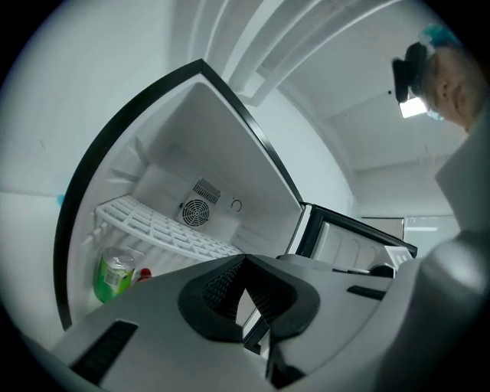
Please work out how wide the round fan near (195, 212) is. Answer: 8.0 centimeters
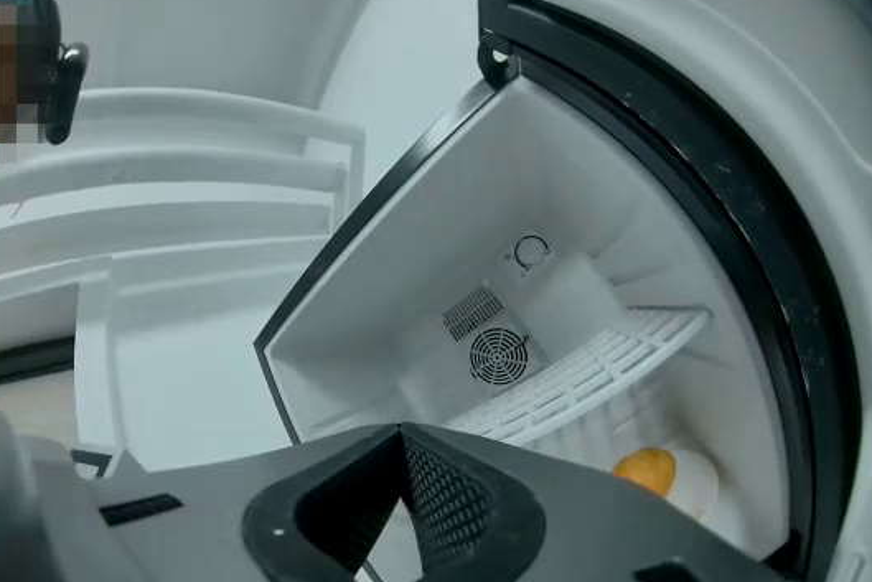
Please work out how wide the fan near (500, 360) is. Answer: 8.5 centimeters
